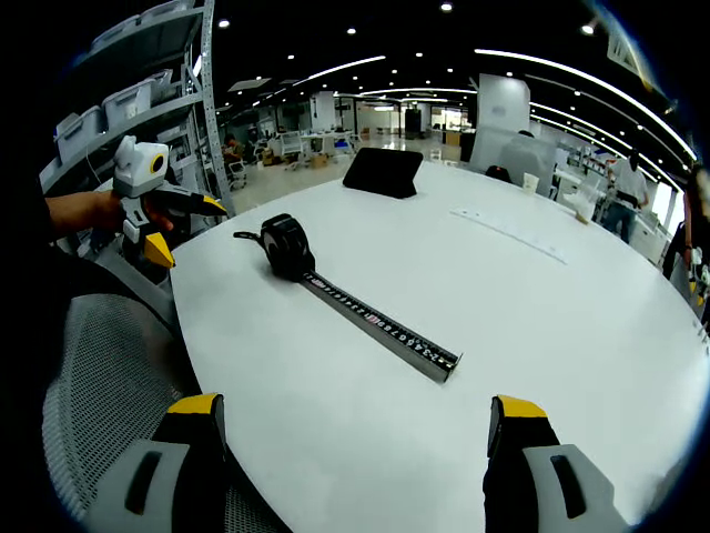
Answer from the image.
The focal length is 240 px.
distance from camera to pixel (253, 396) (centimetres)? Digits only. 19
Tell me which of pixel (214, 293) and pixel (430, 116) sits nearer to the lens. pixel (214, 293)
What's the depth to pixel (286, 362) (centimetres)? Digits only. 23
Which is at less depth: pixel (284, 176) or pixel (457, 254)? pixel (457, 254)
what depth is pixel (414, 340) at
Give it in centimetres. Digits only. 23
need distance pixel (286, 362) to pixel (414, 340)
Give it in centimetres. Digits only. 13
